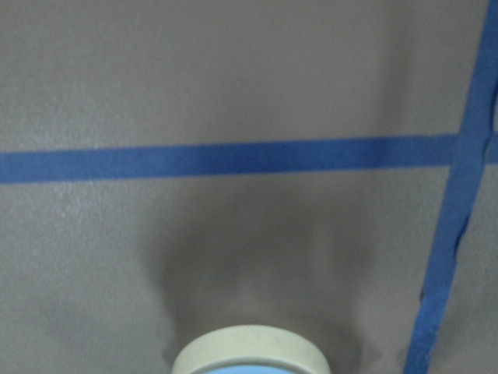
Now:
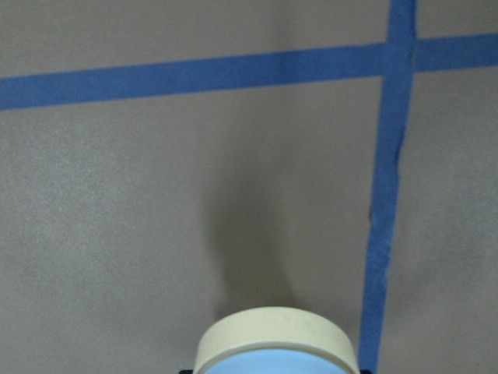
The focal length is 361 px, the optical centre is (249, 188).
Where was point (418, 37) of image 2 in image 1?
[494, 131]
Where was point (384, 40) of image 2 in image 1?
[457, 132]
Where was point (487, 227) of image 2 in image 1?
out of view
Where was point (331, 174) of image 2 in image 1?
[385, 256]
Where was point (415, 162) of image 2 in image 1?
[475, 249]
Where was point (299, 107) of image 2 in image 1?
[359, 192]
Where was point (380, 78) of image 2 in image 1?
[448, 168]
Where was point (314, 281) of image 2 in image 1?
[356, 354]
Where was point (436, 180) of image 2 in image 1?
[496, 266]
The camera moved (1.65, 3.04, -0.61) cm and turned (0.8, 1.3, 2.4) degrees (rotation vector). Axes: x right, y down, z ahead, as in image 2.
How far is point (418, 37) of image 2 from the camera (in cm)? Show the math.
Same point in image 1: (494, 131)
Lens distortion: small
Corrected for the turn = (494, 131) rotated by (-0.8, -1.3, -2.4) degrees = (479, 127)
Parallax in y = 127 - 37 = 90 px
Pixels from centre = 127 - 188 = -61 px
Depth = (focal length × move down - pixels from centre × move ahead) / parallax = (361 × 3.04 - (-61) × (-0.61)) / 90 = (1097.44 - 37.21) / 90 = 1060.23 / 90 = 11.8 cm
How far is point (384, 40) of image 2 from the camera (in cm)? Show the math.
Same point in image 1: (457, 132)
Lens distortion: small
Corrected for the turn = (457, 132) rotated by (-0.8, -1.3, -2.4) degrees = (443, 129)
Parallax in y = 129 - 40 = 89 px
Pixels from centre = 129 - 188 = -59 px
Depth = (focal length × move down - pixels from centre × move ahead) / parallax = (361 × 3.04 - (-59) × (-0.61)) / 89 = (1097.44 - 35.99) / 89 = 1061.45 / 89 = 11.9 cm
